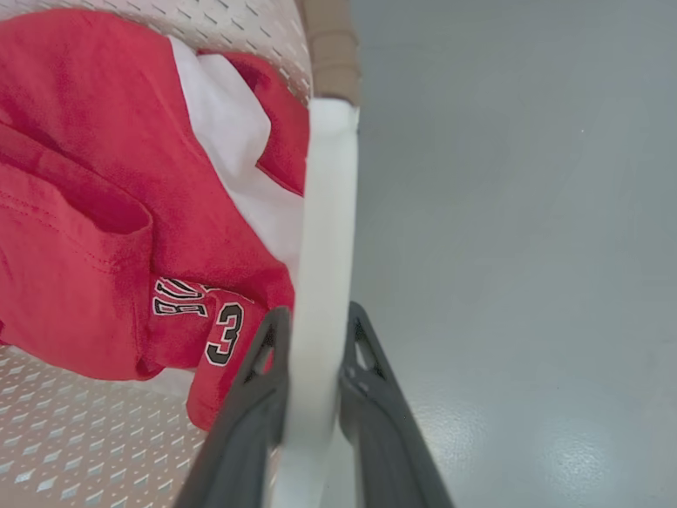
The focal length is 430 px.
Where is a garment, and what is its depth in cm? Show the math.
Pixel: (118, 219)
Opposite edges: (62, 367), (161, 35)
Span in pixels = √((161 − 62)² + (367 − 35)²) = 346 px
Actual span ≈ 14.2 cm
Distance = focal length × actual span ÷ span in pixels = 430 × 14.2 ÷ 346 = 17.6 cm
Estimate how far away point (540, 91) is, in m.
0.266
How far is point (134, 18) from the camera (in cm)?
17.1
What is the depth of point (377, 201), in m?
0.288
